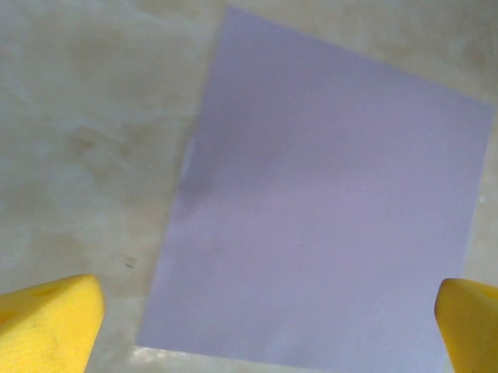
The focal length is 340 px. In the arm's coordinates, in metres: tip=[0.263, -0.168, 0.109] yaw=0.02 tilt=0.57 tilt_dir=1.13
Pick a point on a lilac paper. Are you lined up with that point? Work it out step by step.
Lilac paper: pixel (318, 232)
Where the gripper would land: (221, 240)
Gap right in the image ≈ 0.059 m
Gap up in the image ≈ 0.004 m
Image right, in the arm's axes = (cos(yaw), sin(yaw)) = (cos(0.02), sin(0.02)) = (1.000, 0.020)
Image up, in the arm's axes = (-sin(yaw), cos(yaw)) = (-0.020, 1.000)
Move = gap right × image right + gap up × image up = 0.059 × (1.000, 0.020) + 0.004 × (-0.020, 1.000) = (0.059, 0.005) m
Goal = tip + move = (0.263, -0.168) + (0.059, 0.005) = (0.322, -0.163) m
Length of the move = √(0.059² + 0.005²) = 0.059 m
Lined up (within 0.02 m)? 0.059 ≥ 0.02, so no
